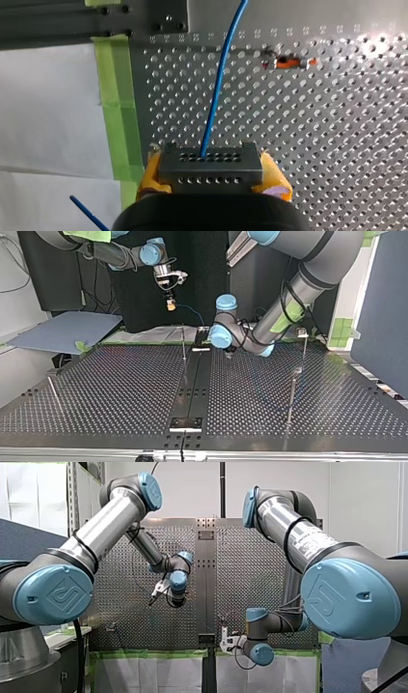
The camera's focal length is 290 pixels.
Let me know the depth of pixel (x=308, y=39).
A: 23 centimetres B: 37 centimetres
Answer: B: 37 centimetres
Next: pixel (x=159, y=58) or pixel (x=100, y=218), which is closer to the camera?
A: pixel (x=159, y=58) B: pixel (x=100, y=218)
Answer: A: pixel (x=159, y=58)
Give the 3D distance separating pixel (x=100, y=61) and pixel (x=353, y=63).
A: 19 centimetres B: 6 centimetres C: 10 centimetres D: 34 centimetres
Answer: D: 34 centimetres
How much distance separates the camera from pixel (x=263, y=140)?
A: 41 centimetres B: 68 centimetres
Answer: A: 41 centimetres
Find the depth of pixel (x=100, y=61).
A: 41 centimetres B: 59 centimetres
Answer: A: 41 centimetres
How much distance separates the camera from pixel (x=353, y=63)?
A: 19 centimetres B: 37 centimetres C: 10 centimetres
Answer: B: 37 centimetres
What is the distance between the camera and pixel (x=158, y=117)?
A: 21 centimetres B: 42 centimetres
Answer: B: 42 centimetres
